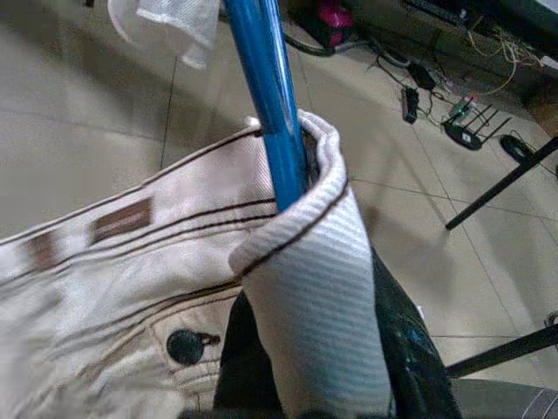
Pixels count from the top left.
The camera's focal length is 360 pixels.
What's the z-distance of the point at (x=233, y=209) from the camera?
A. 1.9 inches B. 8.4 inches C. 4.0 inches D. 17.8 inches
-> C.
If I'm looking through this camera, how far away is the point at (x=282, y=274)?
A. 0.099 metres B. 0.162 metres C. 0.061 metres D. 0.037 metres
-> C.
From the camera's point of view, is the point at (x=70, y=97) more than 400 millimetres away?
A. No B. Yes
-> B.
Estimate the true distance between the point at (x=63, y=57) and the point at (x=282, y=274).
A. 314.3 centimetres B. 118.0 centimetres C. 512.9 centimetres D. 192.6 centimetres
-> B.
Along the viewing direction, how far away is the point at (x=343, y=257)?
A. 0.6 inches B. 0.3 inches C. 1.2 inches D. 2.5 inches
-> D.
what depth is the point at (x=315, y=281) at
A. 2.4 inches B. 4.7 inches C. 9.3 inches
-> A.
